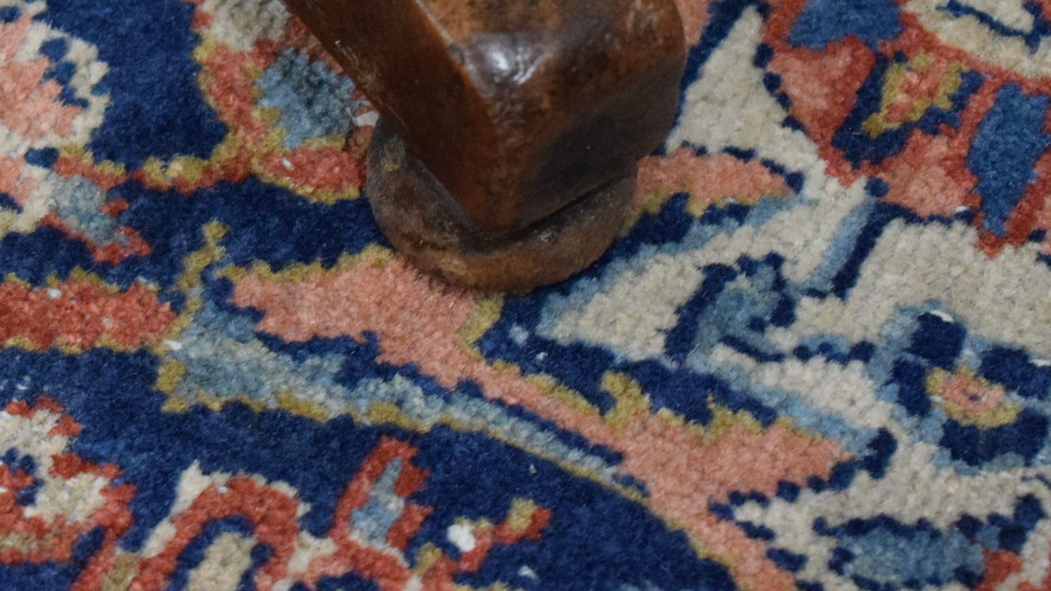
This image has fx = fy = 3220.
| sensor-to-carved pad foot at (x=474, y=248) distance | 52.3 cm |
| camera range to the surface at (x=543, y=85) | 47.6 cm |
| the surface at (x=479, y=398) depth value | 52.8 cm |
| distance camera to the surface at (x=1031, y=202) | 54.2 cm |
| depth reading for the surface at (x=435, y=240) | 52.7 cm |
| 3D distance between the surface at (x=435, y=240) and the carved pad foot at (x=474, y=248) | 0.7 cm |
| range the surface at (x=479, y=398) to the surface at (x=1031, y=202) | 10.0 cm |
